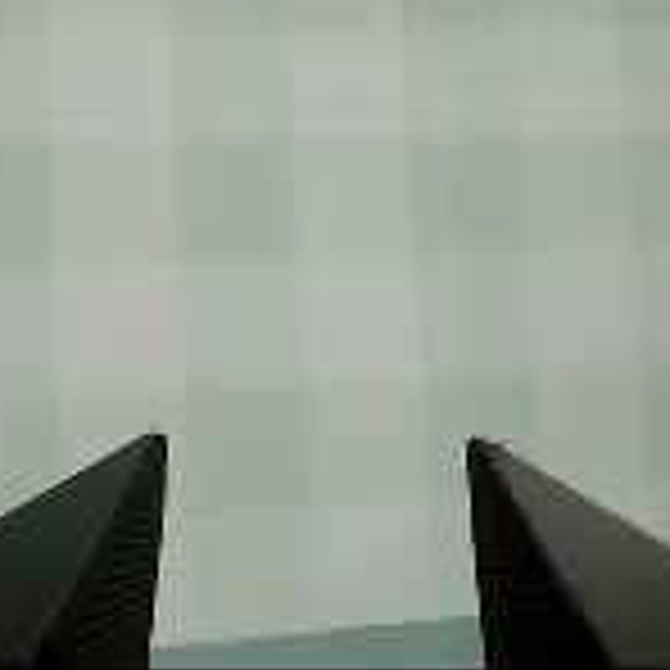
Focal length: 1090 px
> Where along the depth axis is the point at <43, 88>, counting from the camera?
0.341 meters
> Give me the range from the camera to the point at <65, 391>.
0.337 meters
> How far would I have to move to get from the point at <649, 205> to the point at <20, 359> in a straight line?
0.216 meters
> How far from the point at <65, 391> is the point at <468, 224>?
0.142 meters
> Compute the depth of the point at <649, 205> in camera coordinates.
0.375 meters
